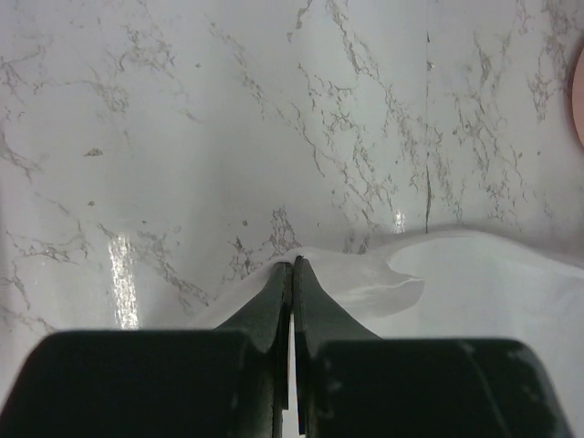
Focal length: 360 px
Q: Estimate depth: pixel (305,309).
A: 3.6 in
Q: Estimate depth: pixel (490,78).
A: 14.4 in
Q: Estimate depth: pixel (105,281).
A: 10.9 in
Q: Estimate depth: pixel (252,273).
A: 12.3 in
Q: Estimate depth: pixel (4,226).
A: 9.9 in
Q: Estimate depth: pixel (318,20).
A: 12.0 in
